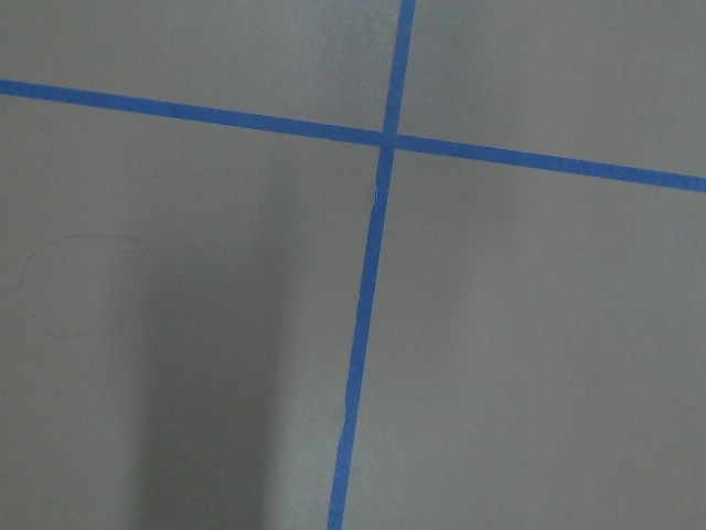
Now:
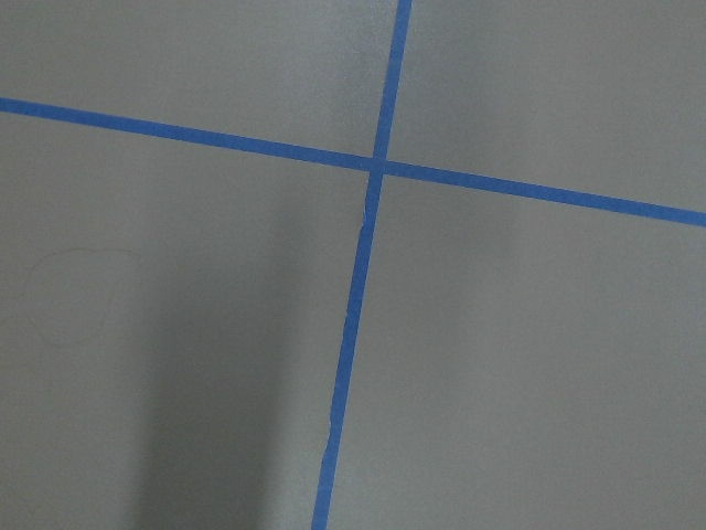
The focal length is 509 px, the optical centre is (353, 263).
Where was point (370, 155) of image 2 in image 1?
[380, 129]
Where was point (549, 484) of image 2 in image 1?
[570, 464]
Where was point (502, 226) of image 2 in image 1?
[520, 201]
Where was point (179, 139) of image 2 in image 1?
[177, 117]
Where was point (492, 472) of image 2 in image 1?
[512, 453]
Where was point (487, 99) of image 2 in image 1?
[502, 66]
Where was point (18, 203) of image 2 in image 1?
[11, 189]
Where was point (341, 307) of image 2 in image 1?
[353, 290]
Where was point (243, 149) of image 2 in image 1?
[245, 126]
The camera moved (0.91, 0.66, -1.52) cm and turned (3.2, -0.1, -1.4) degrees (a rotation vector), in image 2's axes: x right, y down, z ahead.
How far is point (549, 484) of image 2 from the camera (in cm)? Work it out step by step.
In image 1: (570, 464)
Lens distortion: small
Without the rotation = (570, 464) rotated by (-3.2, 0.1, 1.4) degrees = (571, 503)
Disparity in x = 571 - 549 = 22 px
Pixels from centre = 571 - 353 = 218 px
Depth = (focal length × move right - pixels from centre × move ahead) / disparity = (509 × 0.91 - 218 × (-1.52)) / 22 = (463.19 - (-331.36)) / 22 = 794.55 / 22 = 36.1 cm
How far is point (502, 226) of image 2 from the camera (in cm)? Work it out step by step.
In image 1: (520, 201)
Lens distortion: small
Without the rotation = (520, 201) rotated by (-3.2, 0.1, 1.4) degrees = (521, 234)
Disparity in x = 521 - 502 = 19 px
Pixels from centre = 521 - 353 = 168 px
Depth = (focal length × move right - pixels from centre × move ahead) / disparity = (509 × 0.91 - 168 × (-1.52)) / 19 = (463.19 - (-255.36)) / 19 = 718.55 / 19 = 37.8 cm
